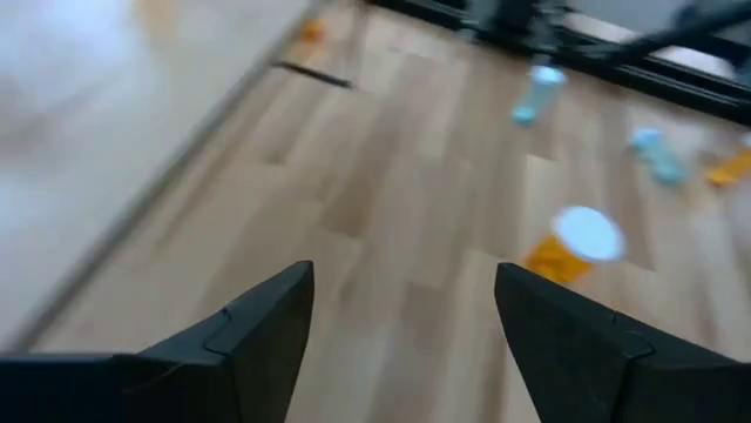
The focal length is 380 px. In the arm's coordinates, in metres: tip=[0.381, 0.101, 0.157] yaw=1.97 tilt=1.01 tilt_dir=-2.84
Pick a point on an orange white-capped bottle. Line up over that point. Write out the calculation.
Orange white-capped bottle: at (569, 247)
Where the gripper would land: (352, 405)
Offset right in the image ≈ 0.142 m
Offset up in the image ≈ 0.092 m
Image right, in the arm's axes = (cos(yaw), sin(yaw)) = (cos(1.97), sin(1.97)) = (-0.389, 0.921)
Image up, in the arm's axes = (-sin(yaw), cos(yaw)) = (-0.921, -0.389)
Move = offset right × image right + offset up × image up = 0.142 × (-0.389, 0.921) + 0.092 × (-0.921, -0.389) = (-0.140, 0.095) m
Goal = tip + move = (0.381, 0.101) + (-0.140, 0.095) = (0.241, 0.196) m
Length of the move = √((-0.140)² + 0.095²) = 0.169 m
Lined up already (within 0.02 m)? 0.169 ≥ 0.02, so no
